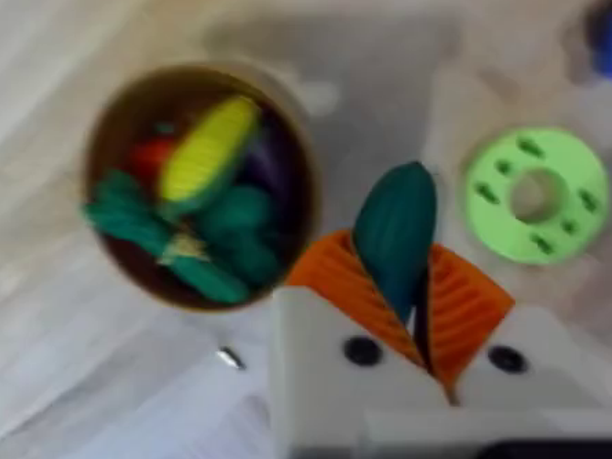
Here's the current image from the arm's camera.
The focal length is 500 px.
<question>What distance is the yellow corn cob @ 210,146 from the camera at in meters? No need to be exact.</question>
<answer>0.28</answer>
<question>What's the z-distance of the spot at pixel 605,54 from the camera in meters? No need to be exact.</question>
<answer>0.34</answer>
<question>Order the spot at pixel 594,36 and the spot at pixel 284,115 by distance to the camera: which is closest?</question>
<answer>spot at pixel 284,115</answer>
